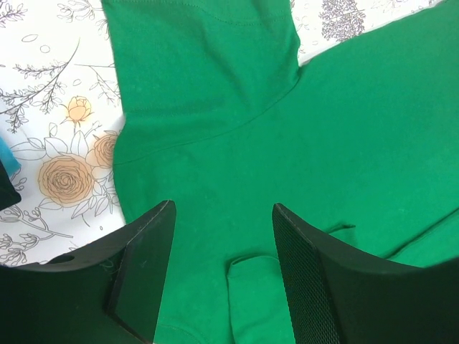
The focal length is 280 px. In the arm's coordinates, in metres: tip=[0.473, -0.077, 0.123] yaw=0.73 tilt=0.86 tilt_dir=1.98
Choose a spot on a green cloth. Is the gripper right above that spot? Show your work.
Green cloth: pixel (216, 93)
Spot straight below the gripper: (181, 186)
Error right in the picture ≈ 0.030 m
Error up in the picture ≈ 0.082 m
Picture right, in the arm's axes = (cos(yaw), sin(yaw)) = (cos(0.73), sin(0.73)) = (0.745, 0.667)
Picture up, in the arm's axes = (-sin(yaw), cos(yaw)) = (-0.667, 0.745)
Move = error right × picture right + error up × picture up = 0.030 × (0.745, 0.667) + 0.082 × (-0.667, 0.745) = (-0.032, 0.081) m
New position = tip + move = (0.473, -0.077) + (-0.032, 0.081) = (0.441, 0.004) m
Length of the move = √((-0.032)² + 0.081²) = 0.087 m
Lined up (within 0.02 m)? 0.087 ≥ 0.02, so no
